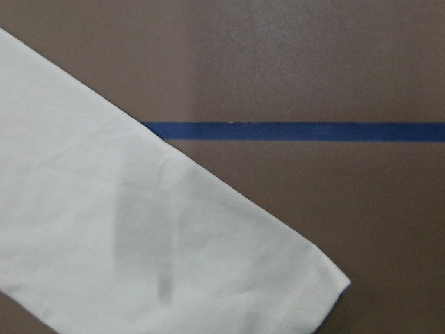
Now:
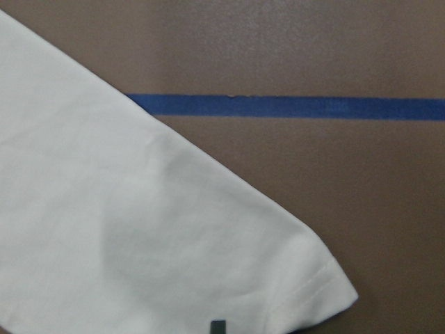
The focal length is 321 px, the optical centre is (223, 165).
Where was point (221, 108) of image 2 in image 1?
[222, 133]
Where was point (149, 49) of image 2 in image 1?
[161, 83]
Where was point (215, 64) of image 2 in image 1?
[216, 95]
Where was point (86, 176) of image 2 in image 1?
[109, 191]
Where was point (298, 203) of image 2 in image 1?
[289, 214]
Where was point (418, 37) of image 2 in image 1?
[392, 70]
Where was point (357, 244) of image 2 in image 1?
[341, 250]
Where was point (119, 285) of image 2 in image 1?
[137, 284]
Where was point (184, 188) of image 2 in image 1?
[191, 202]
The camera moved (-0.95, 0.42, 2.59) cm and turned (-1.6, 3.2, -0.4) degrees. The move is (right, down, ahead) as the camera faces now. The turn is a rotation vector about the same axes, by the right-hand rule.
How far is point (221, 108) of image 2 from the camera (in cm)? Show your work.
Same point in image 1: (222, 133)
Lens distortion: small
Corrected for the turn = (222, 133) rotated by (1.6, -3.2, 0.4) degrees = (204, 124)
Disparity in x = 204 - 221 = -17 px
Pixels from centre = 204 - 223 = -19 px
Depth = (focal length * move right - pixels from centre * move ahead) / disparity = (321 * (-0.95) - (-19) * 2.59) / (-17) = (-304.95 - (-49.21)) / (-17) = -255.74 / (-17) = 15.0 cm
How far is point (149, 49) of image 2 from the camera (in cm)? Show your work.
Same point in image 1: (161, 83)
Lens distortion: small
Corrected for the turn = (161, 83) rotated by (1.6, -3.2, 0.4) degrees = (142, 72)
Disparity in y = 72 - 49 = 23 px
Pixels from centre = 72 - 165 = -93 px
Depth = (focal length * move down - pixels from centre * move ahead) / disparity = (321 * 0.42 - (-93) * 2.59) / 23 = (134.82 - (-240.87)) / 23 = 375.69 / 23 = 16.3 cm
